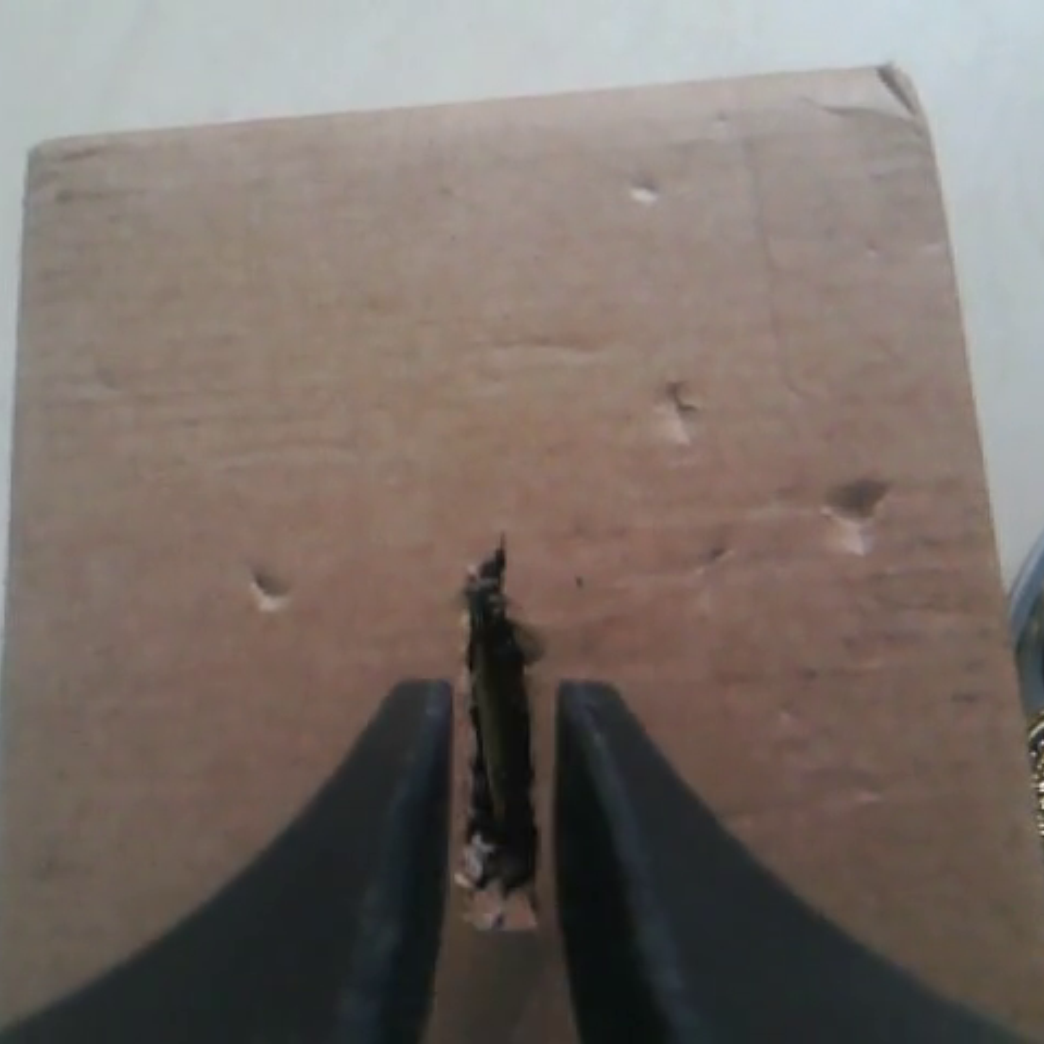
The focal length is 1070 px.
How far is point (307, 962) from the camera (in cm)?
6.6
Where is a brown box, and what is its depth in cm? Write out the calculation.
Location: (629, 331)
Edges: (12, 538), (995, 555)
Span in the image = √((995 - 12)² + (555 - 538)²) = 983 px
Actual span ≈ 13.5 cm
Depth = focal length × actual span / span in the image = 1070 × 13.5 / 983 = 14.7 cm
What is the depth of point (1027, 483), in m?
0.244
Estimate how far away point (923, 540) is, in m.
0.141
